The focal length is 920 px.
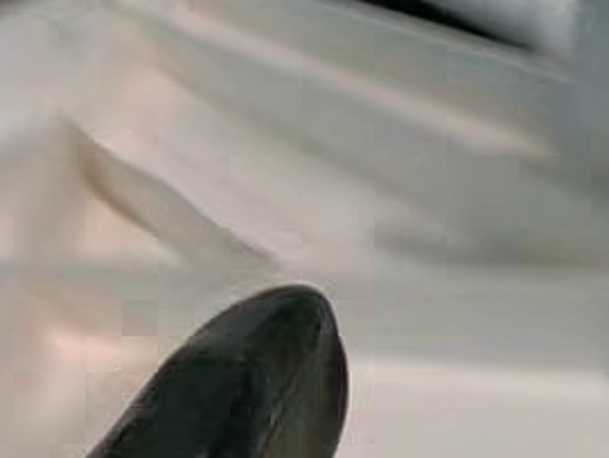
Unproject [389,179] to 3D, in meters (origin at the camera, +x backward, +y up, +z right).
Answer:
(-0.283, 0.015, 0.027)

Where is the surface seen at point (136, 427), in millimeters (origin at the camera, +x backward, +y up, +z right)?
(-73, -15, -13)

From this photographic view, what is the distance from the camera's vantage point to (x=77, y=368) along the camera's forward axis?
262 millimetres

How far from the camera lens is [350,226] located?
0.898 feet

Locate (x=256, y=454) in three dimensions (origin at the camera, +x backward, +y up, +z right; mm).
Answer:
(-71, -17, -4)

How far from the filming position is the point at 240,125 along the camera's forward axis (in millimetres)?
333

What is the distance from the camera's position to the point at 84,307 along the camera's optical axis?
0.886 ft

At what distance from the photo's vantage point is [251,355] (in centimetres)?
8.1

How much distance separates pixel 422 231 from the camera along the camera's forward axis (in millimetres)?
264

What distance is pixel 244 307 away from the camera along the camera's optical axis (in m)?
0.094

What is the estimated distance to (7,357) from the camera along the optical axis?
0.863 ft

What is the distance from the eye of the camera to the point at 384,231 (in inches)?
10.57
